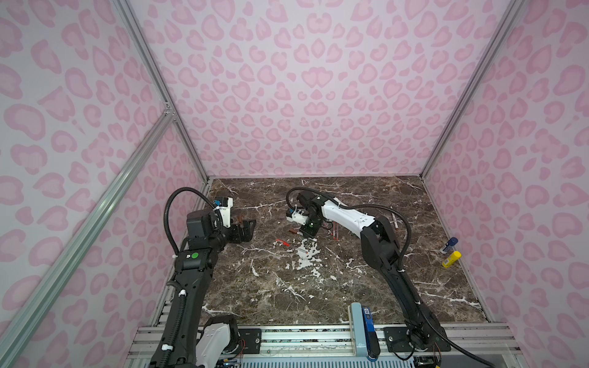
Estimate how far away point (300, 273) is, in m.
0.898
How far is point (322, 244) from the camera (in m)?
0.981
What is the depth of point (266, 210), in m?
1.099
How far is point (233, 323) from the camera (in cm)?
67.3
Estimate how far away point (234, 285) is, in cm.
87.2
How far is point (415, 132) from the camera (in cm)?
107.4
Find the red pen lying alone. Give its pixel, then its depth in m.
(278, 240), 0.985 m
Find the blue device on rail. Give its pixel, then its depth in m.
(370, 334), 0.721 m
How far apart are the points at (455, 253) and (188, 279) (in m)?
0.883
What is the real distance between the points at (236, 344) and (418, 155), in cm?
114.4
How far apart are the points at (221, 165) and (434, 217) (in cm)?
108.6
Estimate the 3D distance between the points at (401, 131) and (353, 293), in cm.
74.6
